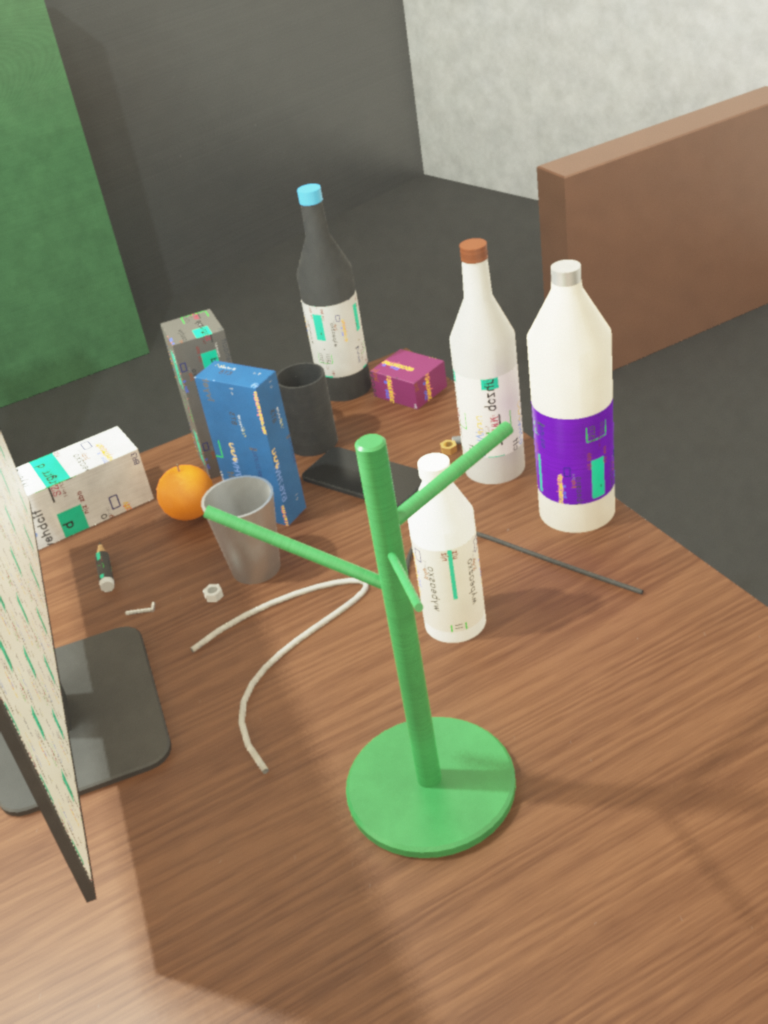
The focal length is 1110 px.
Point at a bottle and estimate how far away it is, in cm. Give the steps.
Location: (447, 560)
Edge pixels: (416, 569), (478, 559)
Apparent size = sqrt((478 - 416)^2 + (569 - 559)^2) = 63 px
Actual size: about 6.3 cm
Distance from the camera = focal length * actual size / apparent size = 1110 * 6.3 / 63 = 111.0 cm
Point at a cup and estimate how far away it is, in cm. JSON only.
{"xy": [238, 546], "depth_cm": 124.9}
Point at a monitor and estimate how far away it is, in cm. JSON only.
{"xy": [92, 692], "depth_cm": 116.8}
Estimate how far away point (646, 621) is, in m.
1.15
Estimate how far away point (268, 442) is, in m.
1.30
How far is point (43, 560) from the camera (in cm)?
138.7
